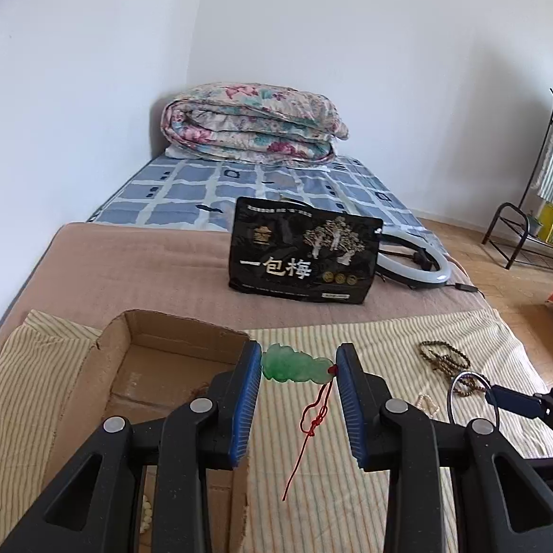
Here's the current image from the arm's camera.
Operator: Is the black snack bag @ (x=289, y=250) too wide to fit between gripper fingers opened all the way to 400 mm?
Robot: no
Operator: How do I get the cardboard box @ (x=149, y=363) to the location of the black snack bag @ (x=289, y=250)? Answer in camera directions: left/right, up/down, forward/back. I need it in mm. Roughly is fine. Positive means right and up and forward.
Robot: [169, 147, 137]
